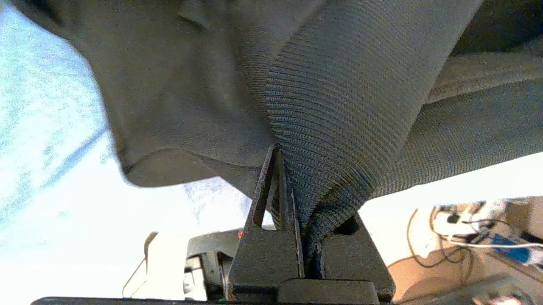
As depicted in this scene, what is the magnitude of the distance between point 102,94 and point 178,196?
120 mm

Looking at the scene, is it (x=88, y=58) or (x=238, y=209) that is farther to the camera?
(x=238, y=209)

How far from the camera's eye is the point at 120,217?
26.9 centimetres

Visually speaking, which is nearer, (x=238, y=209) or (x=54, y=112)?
(x=54, y=112)

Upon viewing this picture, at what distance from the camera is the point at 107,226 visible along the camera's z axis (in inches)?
10.52

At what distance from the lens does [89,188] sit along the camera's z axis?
0.247 m

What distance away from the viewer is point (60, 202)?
0.244m

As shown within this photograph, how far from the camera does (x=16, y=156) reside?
0.224 metres

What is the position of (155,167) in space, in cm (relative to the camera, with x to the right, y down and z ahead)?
(-10.2, 1.0, 24.1)

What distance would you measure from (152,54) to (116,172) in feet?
0.367

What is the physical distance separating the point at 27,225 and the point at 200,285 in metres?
0.408

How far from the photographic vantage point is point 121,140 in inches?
8.99

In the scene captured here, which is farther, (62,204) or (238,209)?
(238,209)

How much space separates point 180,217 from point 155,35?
0.594 feet

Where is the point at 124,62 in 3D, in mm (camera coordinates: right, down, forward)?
(-113, -72, 208)

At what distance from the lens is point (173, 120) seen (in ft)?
0.714

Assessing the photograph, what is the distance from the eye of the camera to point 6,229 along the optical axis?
9.36 inches

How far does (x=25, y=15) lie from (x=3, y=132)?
3.64 inches

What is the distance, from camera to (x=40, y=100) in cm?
21.9

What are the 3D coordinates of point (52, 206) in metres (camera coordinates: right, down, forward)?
(-0.196, 0.044, 0.243)
